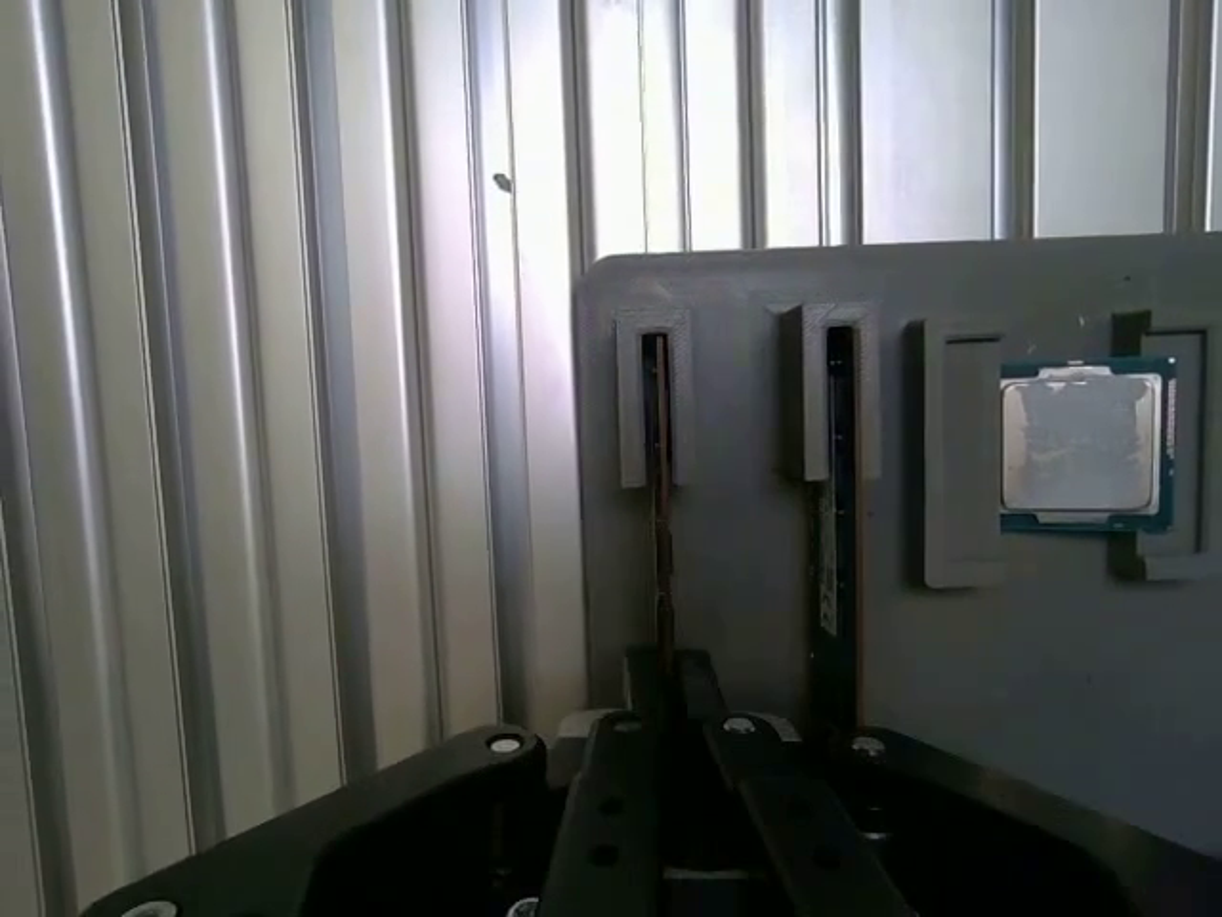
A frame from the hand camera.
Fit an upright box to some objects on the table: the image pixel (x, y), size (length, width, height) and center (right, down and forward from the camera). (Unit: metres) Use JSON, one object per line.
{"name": "gray plastic holder", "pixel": [804, 329], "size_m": [0.035, 0.017, 0.027], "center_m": [0.045, -0.014, 0.161]}

